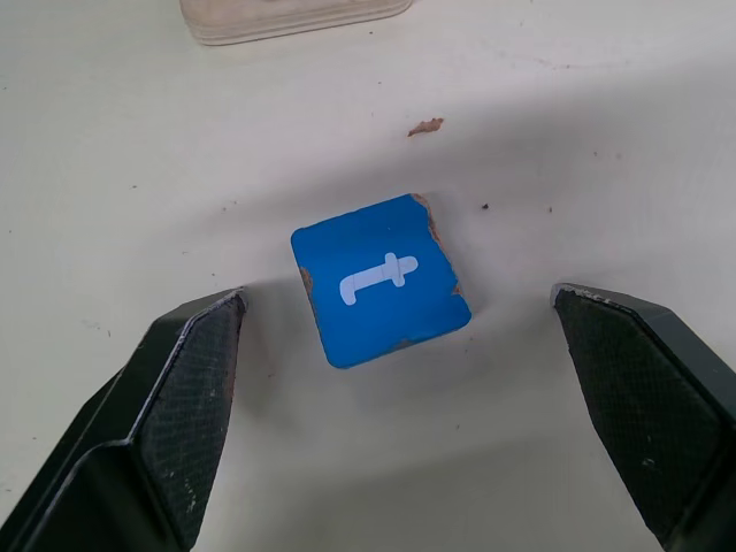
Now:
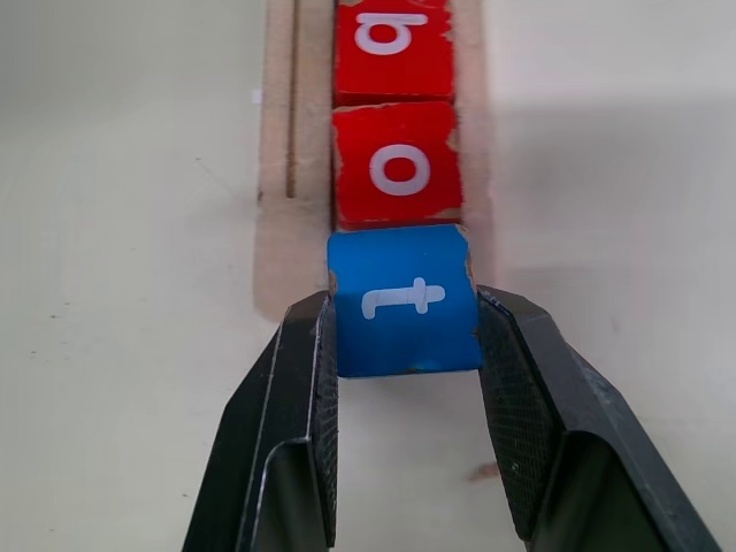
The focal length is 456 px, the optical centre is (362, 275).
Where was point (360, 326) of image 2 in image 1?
moved
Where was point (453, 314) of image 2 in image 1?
moved
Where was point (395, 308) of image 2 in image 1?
moved
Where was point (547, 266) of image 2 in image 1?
out of view
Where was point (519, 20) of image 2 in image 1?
out of view
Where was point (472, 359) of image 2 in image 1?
on the gripper
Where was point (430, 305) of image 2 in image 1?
moved
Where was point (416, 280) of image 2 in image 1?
moved
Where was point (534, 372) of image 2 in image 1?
on the gripper
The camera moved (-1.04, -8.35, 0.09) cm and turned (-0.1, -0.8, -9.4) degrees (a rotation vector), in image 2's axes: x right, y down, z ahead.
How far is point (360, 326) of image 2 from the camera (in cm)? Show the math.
Same point in image 1: it moved, so can't triangulate
Depth ≈ 9.4 cm
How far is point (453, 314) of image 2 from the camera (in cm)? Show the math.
Same point in image 1: it moved, so can't triangulate
Depth ≈ 9.3 cm
